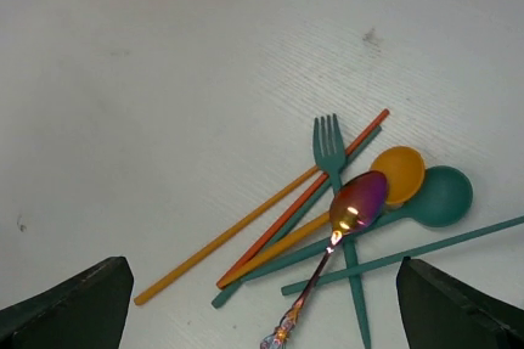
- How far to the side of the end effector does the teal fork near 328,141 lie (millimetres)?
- Probably 49 millimetres right.
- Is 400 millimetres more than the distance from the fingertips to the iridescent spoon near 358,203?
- yes
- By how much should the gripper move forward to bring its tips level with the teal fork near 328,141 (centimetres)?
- I'd say 18.8 centimetres.
